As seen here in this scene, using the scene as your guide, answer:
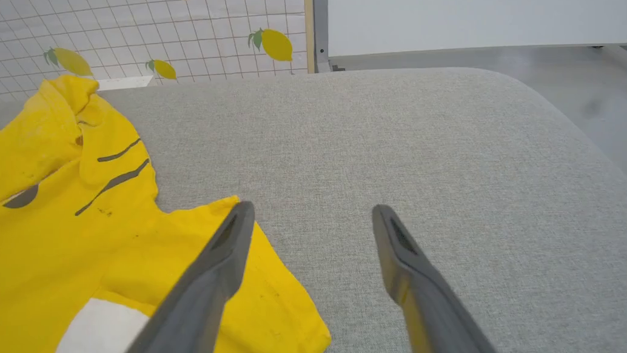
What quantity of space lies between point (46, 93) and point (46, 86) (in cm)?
2.7

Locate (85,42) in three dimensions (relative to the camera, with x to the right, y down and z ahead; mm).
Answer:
(-628, -369, 792)

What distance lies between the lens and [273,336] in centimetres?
16.2

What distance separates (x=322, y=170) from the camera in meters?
0.262

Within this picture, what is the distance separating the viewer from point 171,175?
0.259 m

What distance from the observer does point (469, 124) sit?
31.5 centimetres

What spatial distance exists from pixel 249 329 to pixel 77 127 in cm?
26.2

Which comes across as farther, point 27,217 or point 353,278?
point 27,217

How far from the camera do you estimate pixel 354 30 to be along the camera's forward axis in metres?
1.000

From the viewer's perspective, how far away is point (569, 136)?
31.1cm

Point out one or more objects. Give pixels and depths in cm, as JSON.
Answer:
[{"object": "garment", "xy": [34, 222], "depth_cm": 21.8}]

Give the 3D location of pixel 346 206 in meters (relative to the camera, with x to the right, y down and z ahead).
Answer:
(0.026, 0.024, 0.234)

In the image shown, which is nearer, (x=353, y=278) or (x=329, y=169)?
(x=353, y=278)

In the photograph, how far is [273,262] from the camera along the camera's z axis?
194 millimetres

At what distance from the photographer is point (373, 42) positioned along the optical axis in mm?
1035

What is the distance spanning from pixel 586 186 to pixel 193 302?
1.082 ft

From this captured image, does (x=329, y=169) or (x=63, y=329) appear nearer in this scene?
(x=63, y=329)

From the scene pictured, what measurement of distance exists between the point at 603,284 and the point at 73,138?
1.446ft
